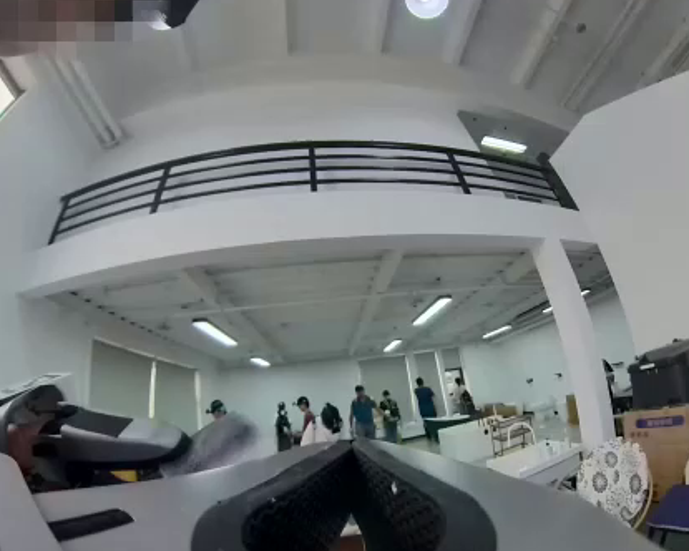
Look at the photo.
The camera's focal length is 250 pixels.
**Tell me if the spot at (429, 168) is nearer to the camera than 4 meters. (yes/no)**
Yes

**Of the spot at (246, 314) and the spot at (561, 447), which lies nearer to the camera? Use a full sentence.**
Comparing the spot at (246, 314) and the spot at (561, 447), the smaller distance from the camera belongs to the spot at (561, 447).

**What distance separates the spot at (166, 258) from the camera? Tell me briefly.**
The spot at (166, 258) is at a depth of 1.65 meters.

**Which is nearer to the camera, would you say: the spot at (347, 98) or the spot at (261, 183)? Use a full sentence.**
Between the spot at (347, 98) and the spot at (261, 183), the one closer to the camera is the spot at (261, 183).

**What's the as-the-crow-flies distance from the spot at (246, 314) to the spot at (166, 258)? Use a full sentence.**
Measured in 3D, the distance from the spot at (246, 314) to the spot at (166, 258) is 1.91 meters.

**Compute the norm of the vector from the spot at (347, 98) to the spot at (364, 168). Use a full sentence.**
The vector from the spot at (347, 98) to the spot at (364, 168) has a length of 1.61 meters.

